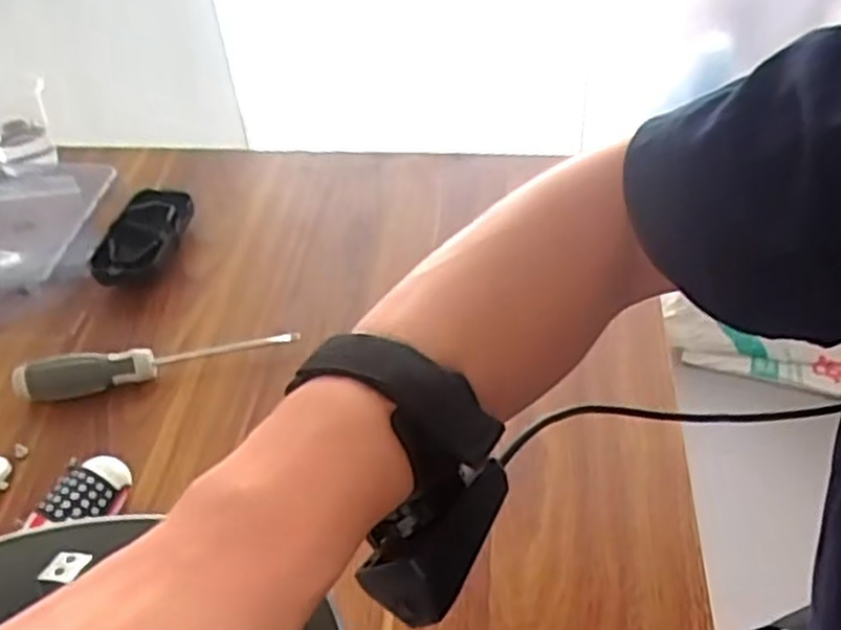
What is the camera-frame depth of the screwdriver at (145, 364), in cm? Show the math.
Edges: (11, 380), (299, 339)
Real span across the view ≈ 20.5 cm
Apparent span = √((299 - 11)² + (380 - 339)²) = 291 px
Focal length ≈ 800 px
Depth = focal length × real span / apparent span = 800 × 20.5 / 291 = 56.4 cm
